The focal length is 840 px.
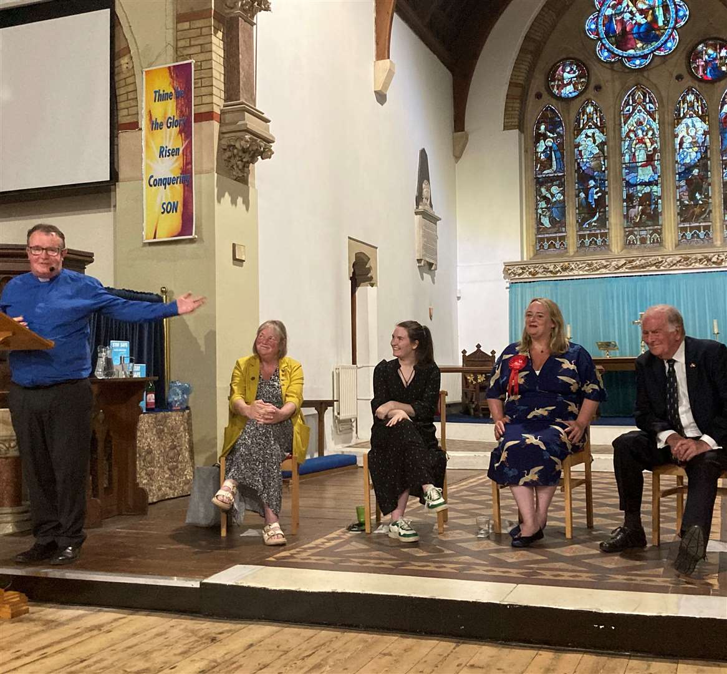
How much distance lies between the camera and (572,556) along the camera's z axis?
373cm

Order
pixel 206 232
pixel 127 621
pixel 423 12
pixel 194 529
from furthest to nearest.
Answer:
pixel 423 12
pixel 206 232
pixel 194 529
pixel 127 621

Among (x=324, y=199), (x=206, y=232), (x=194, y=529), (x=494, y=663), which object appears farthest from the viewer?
(x=324, y=199)

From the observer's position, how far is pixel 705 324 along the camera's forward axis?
41.7ft

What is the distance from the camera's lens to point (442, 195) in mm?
13469

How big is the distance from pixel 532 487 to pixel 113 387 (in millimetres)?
2590

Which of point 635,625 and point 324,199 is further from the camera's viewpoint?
point 324,199

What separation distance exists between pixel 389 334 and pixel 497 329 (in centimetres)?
360

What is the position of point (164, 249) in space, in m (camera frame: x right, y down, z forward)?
(-1.56, -0.69, 6.56)

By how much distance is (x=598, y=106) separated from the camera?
548 inches

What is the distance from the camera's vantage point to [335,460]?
309 inches

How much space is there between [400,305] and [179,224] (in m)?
5.22

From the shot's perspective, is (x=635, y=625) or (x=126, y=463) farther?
(x=126, y=463)

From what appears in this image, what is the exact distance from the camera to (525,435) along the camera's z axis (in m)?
4.08

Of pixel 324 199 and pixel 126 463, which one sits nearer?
pixel 126 463

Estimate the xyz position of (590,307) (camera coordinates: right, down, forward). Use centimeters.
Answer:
(365, -48, 1345)

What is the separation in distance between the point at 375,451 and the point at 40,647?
196 centimetres

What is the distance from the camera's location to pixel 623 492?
12.9ft

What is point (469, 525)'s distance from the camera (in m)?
4.63

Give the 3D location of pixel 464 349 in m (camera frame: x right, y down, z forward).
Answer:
(1.69, 0.20, 13.94)

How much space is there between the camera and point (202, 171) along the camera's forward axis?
6480 millimetres

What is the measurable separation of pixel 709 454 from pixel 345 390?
233 inches

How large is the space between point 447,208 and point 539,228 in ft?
5.50
